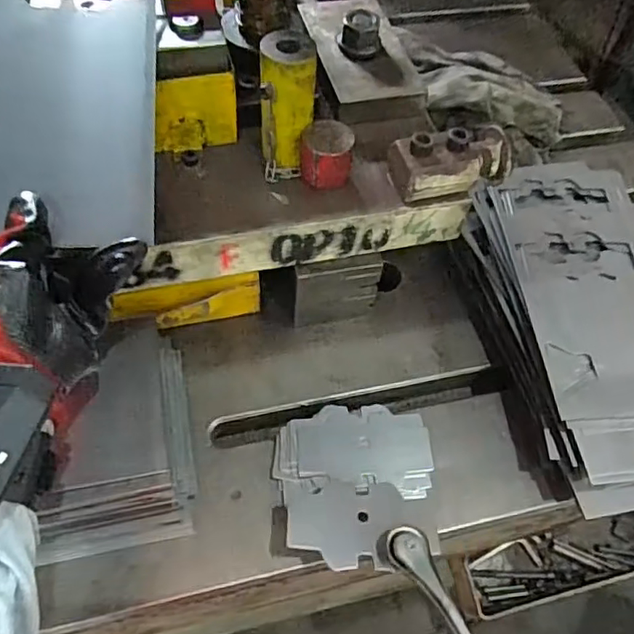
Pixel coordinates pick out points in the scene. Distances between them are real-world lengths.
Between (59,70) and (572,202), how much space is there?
461 mm

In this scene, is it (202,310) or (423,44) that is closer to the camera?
(202,310)

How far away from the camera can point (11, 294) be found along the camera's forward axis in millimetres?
301

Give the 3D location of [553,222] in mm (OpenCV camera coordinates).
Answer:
(224, -90, 552)

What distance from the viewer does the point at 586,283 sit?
20.18 inches

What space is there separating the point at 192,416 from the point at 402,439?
6.88 inches

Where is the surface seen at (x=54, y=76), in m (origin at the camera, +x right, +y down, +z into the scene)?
(-0.179, -0.163, 0.397)

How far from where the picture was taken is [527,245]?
53.5 centimetres

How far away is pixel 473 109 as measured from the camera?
670 mm

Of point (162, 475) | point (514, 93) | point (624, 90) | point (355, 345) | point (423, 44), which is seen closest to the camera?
point (162, 475)

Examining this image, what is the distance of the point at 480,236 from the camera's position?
0.556 meters

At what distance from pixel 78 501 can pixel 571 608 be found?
1345mm

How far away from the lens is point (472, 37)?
2.855ft

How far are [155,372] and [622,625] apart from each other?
4.575 ft

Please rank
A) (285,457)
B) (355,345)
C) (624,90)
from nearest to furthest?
(285,457) → (355,345) → (624,90)

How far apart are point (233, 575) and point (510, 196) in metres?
0.419

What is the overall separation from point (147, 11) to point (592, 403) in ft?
1.451

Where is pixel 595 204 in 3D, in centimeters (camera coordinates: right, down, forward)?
(27.2, -11.0, 57.0)

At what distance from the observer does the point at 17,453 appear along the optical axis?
0.794ft

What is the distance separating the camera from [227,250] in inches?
17.45

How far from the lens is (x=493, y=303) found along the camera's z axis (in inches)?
20.82

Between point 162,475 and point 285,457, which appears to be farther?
point 285,457

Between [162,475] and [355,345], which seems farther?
[355,345]
